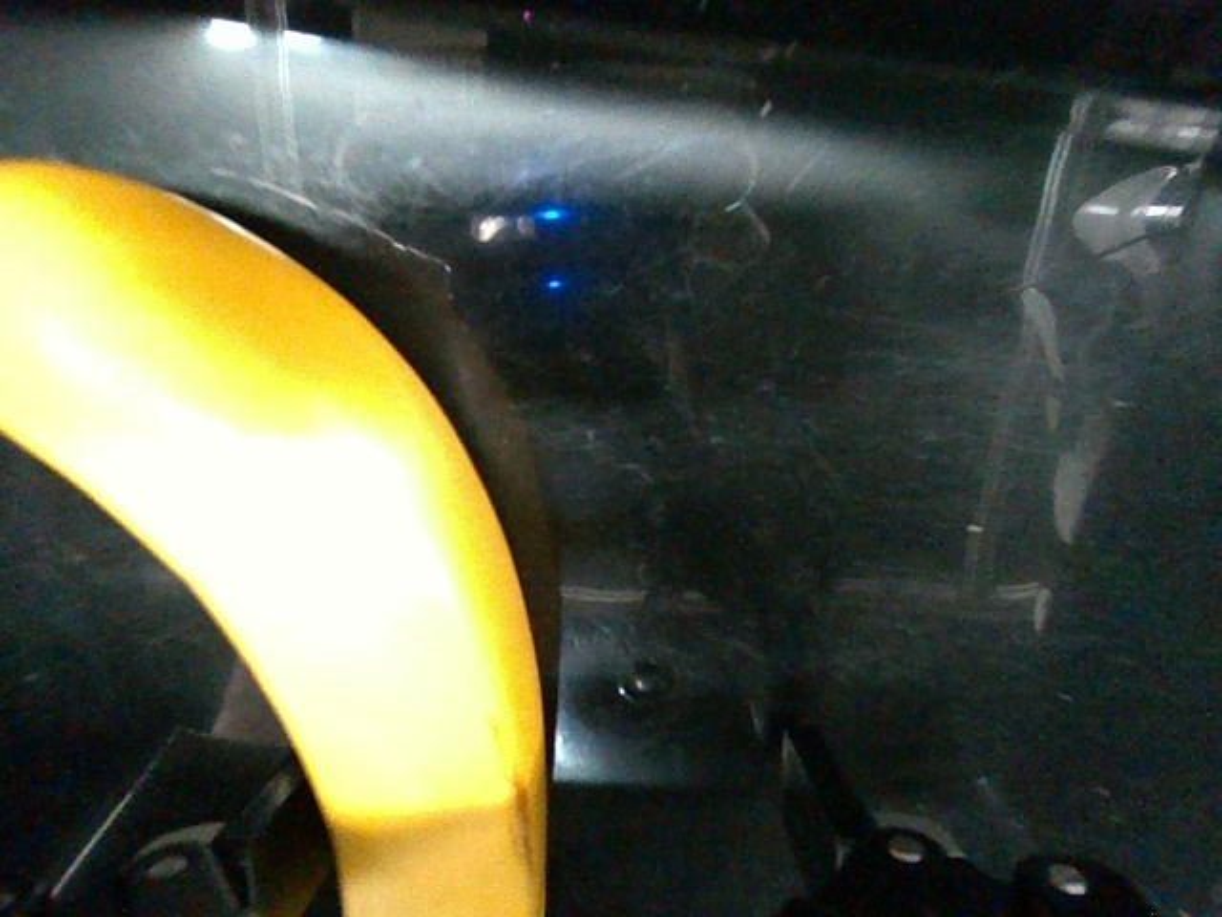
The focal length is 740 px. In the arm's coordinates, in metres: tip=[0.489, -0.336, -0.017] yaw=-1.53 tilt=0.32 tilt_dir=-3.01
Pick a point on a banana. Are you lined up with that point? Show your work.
Banana: pixel (287, 554)
Going straight down, the gripper lands at: (570, 746)
Offset right in the picture ≈ -0.032 m
Offset up in the picture ≈ 0.075 m
Picture right, in the arm's axes = (cos(yaw), sin(yaw)) = (cos(-1.53), sin(-1.53)) = (0.041, -0.999)
Picture up, in the arm's axes = (-sin(yaw), cos(yaw)) = (0.999, 0.041)
Move = offset right × picture right + offset up × picture up = -0.032 × (0.041, -0.999) + 0.075 × (0.999, 0.041) = (0.074, 0.035) m
New position = tip + move = (0.489, -0.336) + (0.074, 0.035) = (0.563, -0.301) m
Distance to move = √(0.074² + 0.035²) = 0.082 m
Lined up (within 0.02 m)? 0.082 ≥ 0.02, so no
